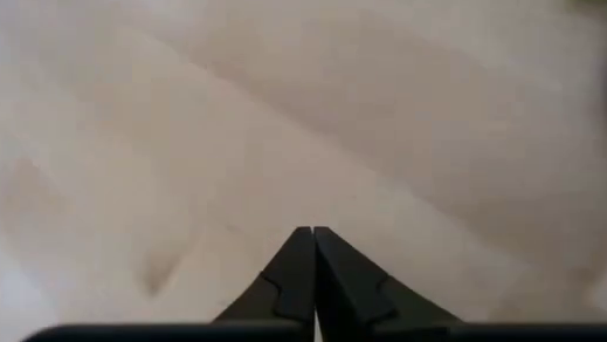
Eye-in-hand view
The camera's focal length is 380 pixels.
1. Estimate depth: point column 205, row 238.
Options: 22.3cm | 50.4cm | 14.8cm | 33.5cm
14.8cm
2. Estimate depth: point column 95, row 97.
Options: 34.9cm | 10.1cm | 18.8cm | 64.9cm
18.8cm
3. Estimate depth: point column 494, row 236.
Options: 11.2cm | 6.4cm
11.2cm
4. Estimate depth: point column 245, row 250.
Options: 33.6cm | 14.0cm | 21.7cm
14.0cm
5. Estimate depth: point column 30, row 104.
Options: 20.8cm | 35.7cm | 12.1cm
20.8cm
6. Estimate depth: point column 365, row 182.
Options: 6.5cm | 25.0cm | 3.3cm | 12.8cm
12.8cm
